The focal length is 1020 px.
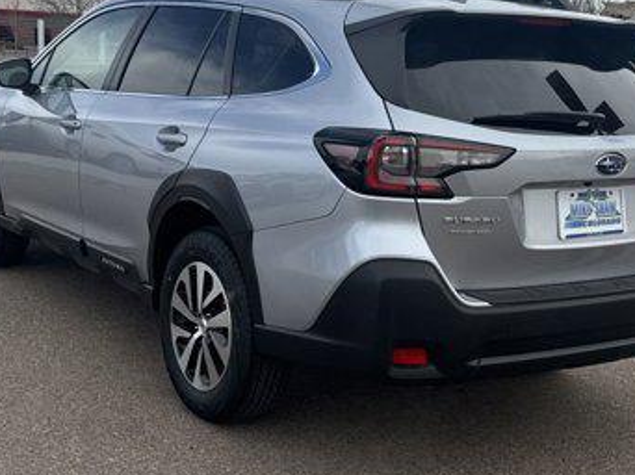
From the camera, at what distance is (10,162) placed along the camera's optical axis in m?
5.74

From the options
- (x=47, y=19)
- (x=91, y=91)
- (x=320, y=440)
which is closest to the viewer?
(x=320, y=440)

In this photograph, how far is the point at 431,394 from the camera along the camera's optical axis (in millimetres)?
4506

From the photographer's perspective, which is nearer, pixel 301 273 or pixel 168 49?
pixel 301 273

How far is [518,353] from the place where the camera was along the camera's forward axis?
3425mm

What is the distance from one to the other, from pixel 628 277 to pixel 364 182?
111 cm

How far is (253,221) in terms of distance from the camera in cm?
364

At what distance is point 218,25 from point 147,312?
1893 mm

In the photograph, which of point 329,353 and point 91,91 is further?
point 91,91

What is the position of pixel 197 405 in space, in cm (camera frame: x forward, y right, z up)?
(406, -47, -67)

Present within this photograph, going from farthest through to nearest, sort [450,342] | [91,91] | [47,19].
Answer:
[47,19] > [91,91] > [450,342]

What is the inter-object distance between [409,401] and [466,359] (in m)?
1.15

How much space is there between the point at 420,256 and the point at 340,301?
30 cm

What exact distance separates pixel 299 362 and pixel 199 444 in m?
0.66

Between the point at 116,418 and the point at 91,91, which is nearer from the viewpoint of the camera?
the point at 116,418

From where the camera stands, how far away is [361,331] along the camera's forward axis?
10.8 feet

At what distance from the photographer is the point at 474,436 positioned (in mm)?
4088

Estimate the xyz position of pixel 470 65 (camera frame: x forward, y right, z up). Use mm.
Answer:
(3518, 533, 598)

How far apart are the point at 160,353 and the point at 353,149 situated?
2010 mm

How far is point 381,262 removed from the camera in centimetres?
324

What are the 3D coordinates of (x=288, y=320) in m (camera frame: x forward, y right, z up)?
(3.49, -0.10, -0.28)

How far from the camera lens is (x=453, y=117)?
3342mm

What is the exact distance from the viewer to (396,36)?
3.51m
